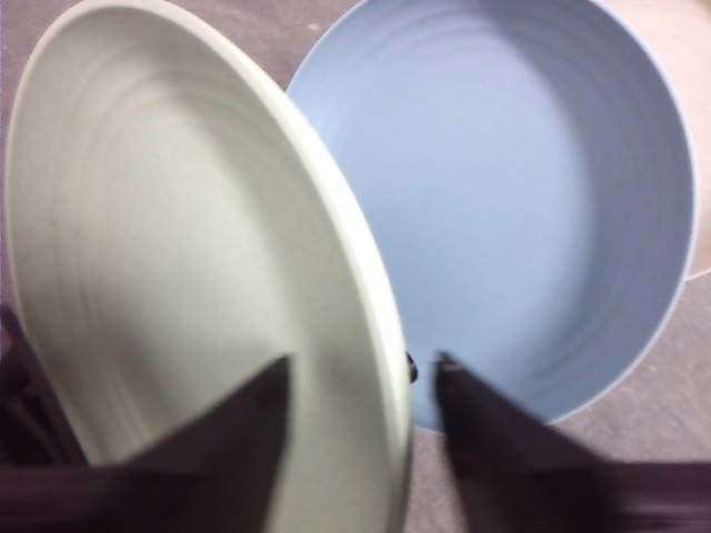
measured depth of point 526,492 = 8 centimeters
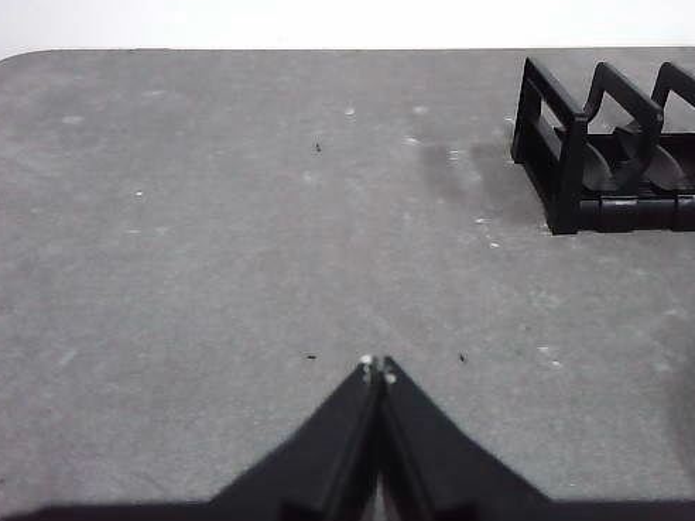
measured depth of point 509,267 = 37 centimeters
